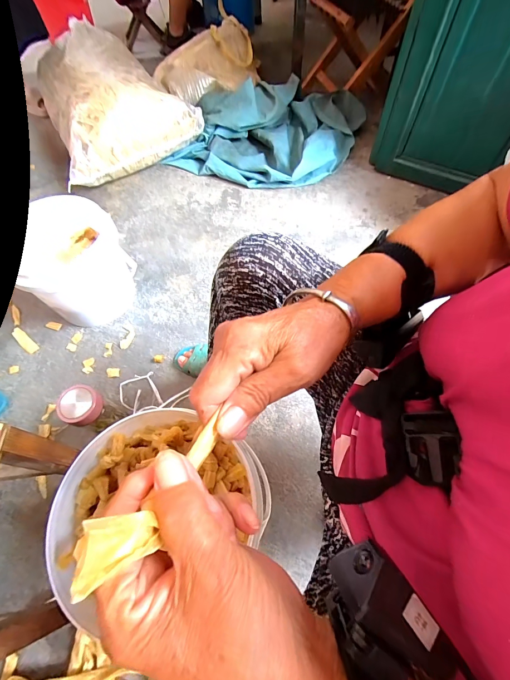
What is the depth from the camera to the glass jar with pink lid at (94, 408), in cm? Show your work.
Opposite edges: (64, 391), (109, 425)
Actual span across the view ≈ 11.3 cm
Span in pixels = √((109 − 64)² + (425 − 391)²) = 56 px
Focal length ≈ 310 px
Depth = focal length × actual span / span in pixels = 310 × 11.3 / 56 = 62.6 cm
